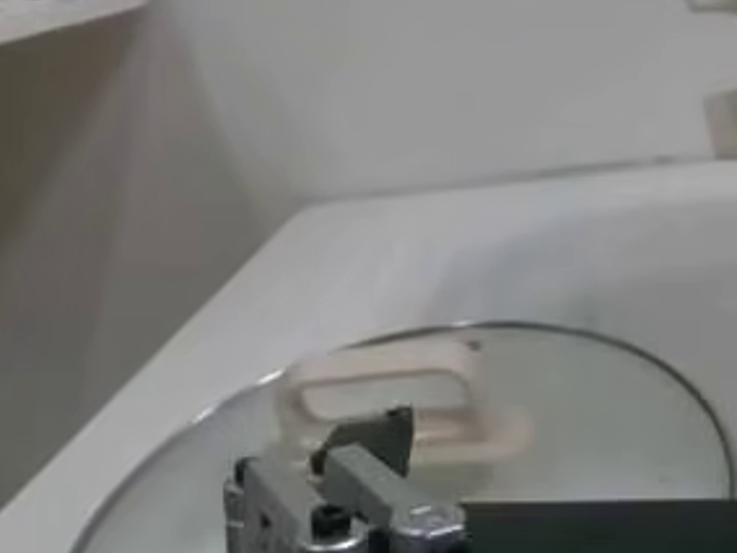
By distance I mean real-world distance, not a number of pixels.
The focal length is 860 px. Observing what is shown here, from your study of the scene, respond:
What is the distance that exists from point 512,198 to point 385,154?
0.417 feet

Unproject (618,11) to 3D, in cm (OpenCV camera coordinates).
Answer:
(19.9, -21.1, 64.7)

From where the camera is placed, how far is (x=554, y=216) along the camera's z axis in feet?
2.082

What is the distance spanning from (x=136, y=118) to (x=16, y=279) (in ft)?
0.706

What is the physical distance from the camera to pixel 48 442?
0.974m

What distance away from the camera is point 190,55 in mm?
765

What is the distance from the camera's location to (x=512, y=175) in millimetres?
729

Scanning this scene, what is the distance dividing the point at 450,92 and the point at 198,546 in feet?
1.477

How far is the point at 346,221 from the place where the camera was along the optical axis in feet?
2.378

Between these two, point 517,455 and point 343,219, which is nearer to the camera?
point 517,455

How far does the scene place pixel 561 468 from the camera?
0.362 m

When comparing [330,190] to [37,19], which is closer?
[37,19]

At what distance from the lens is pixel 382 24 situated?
2.321 feet

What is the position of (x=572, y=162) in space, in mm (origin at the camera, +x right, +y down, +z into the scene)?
(174, -97, 709)

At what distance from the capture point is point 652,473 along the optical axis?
341mm

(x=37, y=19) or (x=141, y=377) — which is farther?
(x=37, y=19)

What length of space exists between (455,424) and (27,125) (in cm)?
61.7

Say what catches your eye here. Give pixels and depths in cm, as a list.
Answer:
- lid [564,385]: 41.3 cm
